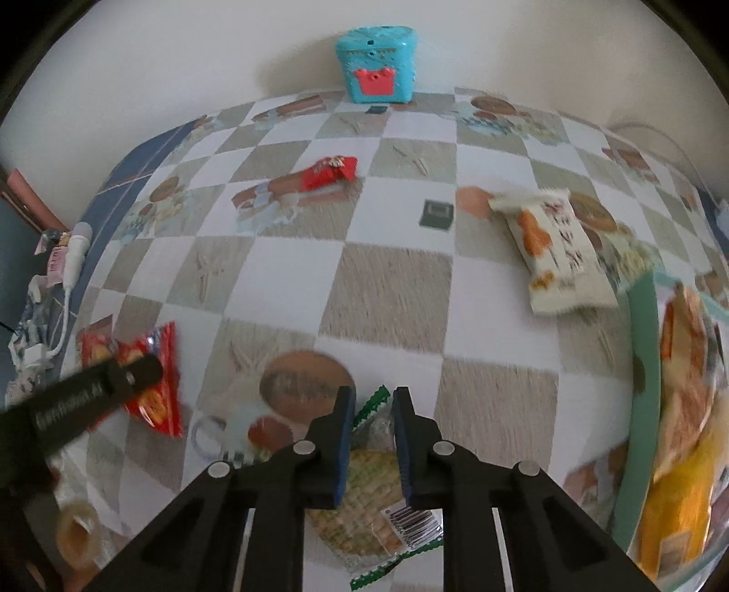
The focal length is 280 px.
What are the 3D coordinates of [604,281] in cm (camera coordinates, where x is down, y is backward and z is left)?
(-2.4, -12.6, -14.4)

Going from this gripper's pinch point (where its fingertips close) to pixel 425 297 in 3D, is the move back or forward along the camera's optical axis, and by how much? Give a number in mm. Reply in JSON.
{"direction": "forward", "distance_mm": 21}

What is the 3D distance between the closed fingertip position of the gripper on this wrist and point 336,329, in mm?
42

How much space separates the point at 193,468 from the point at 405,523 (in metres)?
0.124

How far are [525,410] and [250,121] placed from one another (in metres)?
0.411

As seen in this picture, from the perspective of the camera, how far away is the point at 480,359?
0.134 meters

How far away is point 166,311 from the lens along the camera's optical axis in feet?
0.559

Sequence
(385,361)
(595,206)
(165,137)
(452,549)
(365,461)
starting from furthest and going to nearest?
(165,137), (595,206), (385,361), (365,461), (452,549)

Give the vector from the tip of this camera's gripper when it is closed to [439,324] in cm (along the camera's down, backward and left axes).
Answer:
(-3.5, -1.5, -3.5)

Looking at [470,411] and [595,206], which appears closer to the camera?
[470,411]

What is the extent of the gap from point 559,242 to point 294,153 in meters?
0.229

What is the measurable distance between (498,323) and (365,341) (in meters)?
0.072

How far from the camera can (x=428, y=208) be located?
17.4cm

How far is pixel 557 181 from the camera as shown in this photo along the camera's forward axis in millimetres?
176

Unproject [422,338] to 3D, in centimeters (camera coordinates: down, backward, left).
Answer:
(0.9, -14.2, -2.7)

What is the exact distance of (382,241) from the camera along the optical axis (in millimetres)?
168

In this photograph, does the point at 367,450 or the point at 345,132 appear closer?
the point at 367,450

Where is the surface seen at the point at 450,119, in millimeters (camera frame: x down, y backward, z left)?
(-203, -220, -82)

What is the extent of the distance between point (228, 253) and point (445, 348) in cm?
16.0

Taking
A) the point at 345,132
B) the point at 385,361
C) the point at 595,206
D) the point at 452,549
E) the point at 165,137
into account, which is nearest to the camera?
the point at 452,549

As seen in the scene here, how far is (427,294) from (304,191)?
127 mm

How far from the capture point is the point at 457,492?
0.059 metres

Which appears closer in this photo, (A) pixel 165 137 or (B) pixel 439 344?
(B) pixel 439 344

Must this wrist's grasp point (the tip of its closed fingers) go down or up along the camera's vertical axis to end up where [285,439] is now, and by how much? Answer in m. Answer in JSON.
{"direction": "down", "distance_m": 0.024}

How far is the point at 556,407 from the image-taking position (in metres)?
0.119

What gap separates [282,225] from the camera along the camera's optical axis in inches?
7.24

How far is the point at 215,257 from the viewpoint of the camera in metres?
0.182
